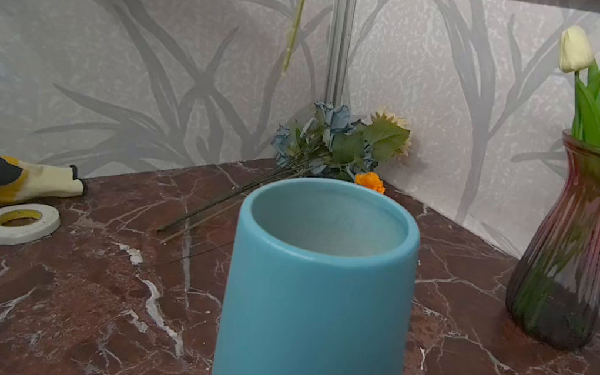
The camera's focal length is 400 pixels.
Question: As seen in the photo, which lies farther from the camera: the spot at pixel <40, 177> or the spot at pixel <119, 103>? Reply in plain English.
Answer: My answer is the spot at pixel <119, 103>.

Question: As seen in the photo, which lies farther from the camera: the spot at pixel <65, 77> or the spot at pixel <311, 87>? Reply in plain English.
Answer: My answer is the spot at pixel <311, 87>.

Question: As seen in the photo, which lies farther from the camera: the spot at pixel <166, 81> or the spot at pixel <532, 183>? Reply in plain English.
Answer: My answer is the spot at pixel <166, 81>.

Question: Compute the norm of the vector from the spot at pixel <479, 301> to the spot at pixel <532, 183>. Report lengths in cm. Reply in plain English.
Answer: That's roughly 23.1 centimetres.

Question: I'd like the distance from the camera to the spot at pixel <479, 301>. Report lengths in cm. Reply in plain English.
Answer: 47.1 centimetres.

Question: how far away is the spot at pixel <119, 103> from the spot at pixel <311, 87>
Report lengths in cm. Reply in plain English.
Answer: I get 38.6 centimetres.

